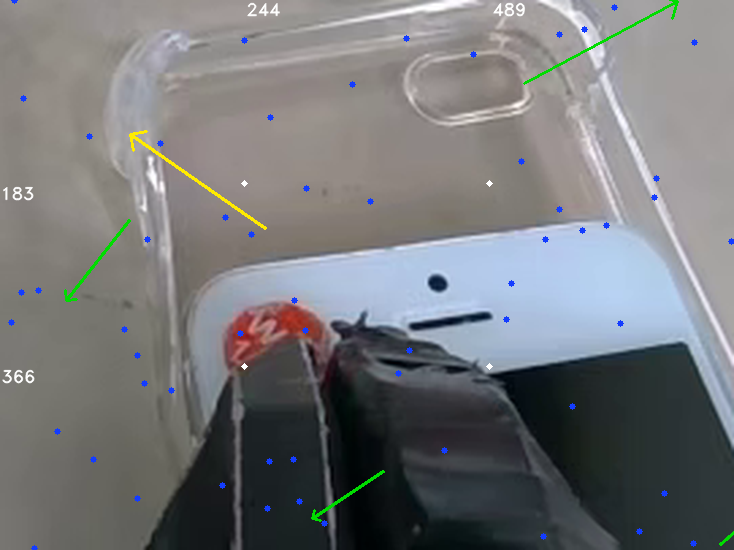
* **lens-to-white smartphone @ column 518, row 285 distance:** 4.6 inches
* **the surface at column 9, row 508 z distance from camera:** 3.6 inches
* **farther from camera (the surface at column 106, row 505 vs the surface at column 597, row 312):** the surface at column 597, row 312
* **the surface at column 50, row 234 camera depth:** 4.0 inches
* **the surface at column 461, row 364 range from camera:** 3.6 inches
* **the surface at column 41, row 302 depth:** 3.9 inches
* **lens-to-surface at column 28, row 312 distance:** 3.9 inches
